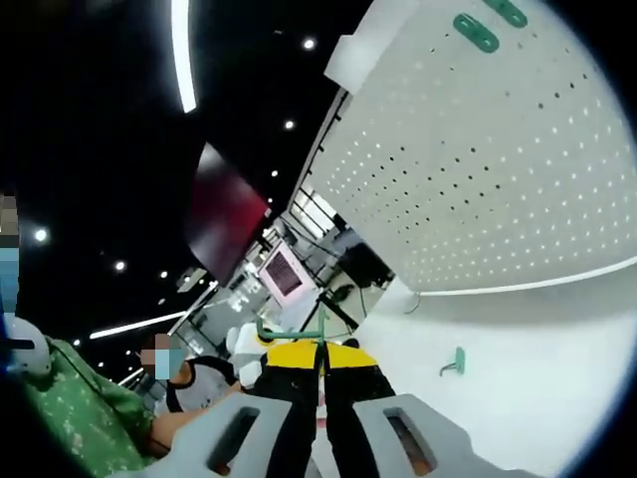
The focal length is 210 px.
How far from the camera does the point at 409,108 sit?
0.183 metres

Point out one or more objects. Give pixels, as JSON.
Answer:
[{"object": "pegboard", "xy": [498, 169]}]

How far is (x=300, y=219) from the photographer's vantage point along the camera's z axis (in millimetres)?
6431

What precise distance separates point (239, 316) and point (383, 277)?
4.354m

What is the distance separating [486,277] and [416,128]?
10.06 inches

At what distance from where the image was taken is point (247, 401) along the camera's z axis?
0.050 metres

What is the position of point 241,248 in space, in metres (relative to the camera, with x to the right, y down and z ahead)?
(-0.299, 0.007, 0.742)

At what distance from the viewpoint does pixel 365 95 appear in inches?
8.05

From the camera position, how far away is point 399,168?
0.858 ft

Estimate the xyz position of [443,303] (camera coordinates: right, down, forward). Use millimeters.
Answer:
(249, 116, 369)

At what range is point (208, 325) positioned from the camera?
4861 mm

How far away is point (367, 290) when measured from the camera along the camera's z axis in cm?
277.8

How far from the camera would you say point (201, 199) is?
718 mm

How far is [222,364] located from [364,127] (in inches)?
39.49

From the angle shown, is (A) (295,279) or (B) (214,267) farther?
(B) (214,267)

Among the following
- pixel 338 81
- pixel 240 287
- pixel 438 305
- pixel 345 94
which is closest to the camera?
pixel 438 305

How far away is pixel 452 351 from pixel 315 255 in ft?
15.636

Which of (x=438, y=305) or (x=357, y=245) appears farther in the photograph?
(x=357, y=245)
